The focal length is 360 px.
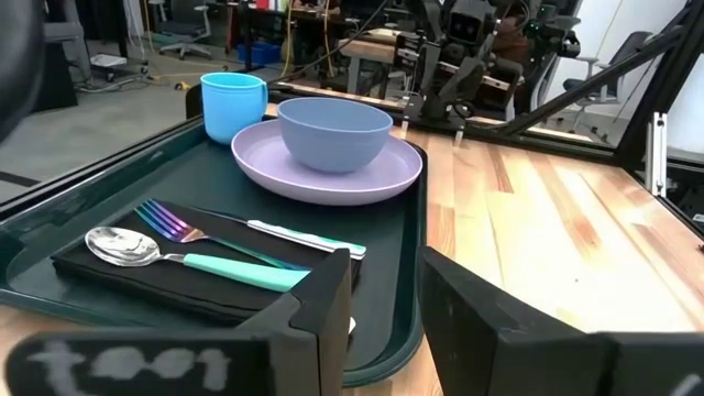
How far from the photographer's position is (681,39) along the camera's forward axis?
1.948ft

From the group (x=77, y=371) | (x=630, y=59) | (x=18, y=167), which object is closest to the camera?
(x=77, y=371)

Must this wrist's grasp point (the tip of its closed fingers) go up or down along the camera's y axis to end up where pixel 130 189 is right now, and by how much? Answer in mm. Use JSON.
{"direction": "up", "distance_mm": 32}

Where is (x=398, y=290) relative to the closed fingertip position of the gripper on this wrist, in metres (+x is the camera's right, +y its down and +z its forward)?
(0.027, 0.056, 0.189)

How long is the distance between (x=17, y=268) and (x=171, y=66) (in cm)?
462.2

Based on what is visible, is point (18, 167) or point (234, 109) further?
point (18, 167)

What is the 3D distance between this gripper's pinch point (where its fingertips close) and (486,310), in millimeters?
46

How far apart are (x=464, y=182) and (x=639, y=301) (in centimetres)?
24.1

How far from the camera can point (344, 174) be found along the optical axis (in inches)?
17.74

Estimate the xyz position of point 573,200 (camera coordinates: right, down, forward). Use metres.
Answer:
(0.305, -0.002, 0.493)

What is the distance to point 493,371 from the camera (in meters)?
0.060

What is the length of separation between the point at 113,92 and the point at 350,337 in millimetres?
3989

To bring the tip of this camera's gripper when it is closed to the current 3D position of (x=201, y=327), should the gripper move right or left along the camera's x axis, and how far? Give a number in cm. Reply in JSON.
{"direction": "left", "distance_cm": 11.6}

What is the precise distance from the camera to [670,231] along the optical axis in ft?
1.475

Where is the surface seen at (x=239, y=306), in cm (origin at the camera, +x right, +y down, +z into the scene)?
(-8.4, 7.6, 25.9)

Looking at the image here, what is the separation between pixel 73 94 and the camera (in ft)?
9.604

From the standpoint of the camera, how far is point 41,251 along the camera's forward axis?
28.5 cm

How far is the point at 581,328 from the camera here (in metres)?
0.289

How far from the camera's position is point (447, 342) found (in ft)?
0.261

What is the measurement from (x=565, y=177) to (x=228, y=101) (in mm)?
529

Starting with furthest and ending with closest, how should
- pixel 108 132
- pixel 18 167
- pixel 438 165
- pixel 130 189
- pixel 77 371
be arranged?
pixel 108 132 > pixel 18 167 > pixel 438 165 > pixel 130 189 > pixel 77 371

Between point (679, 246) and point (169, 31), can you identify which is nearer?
point (679, 246)

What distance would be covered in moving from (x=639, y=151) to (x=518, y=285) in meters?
0.543

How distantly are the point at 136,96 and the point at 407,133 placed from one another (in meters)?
3.498

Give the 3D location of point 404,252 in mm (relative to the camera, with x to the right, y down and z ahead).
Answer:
(48, 49, 345)

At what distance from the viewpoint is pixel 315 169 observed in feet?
1.459

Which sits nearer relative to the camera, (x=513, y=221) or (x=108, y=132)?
(x=513, y=221)
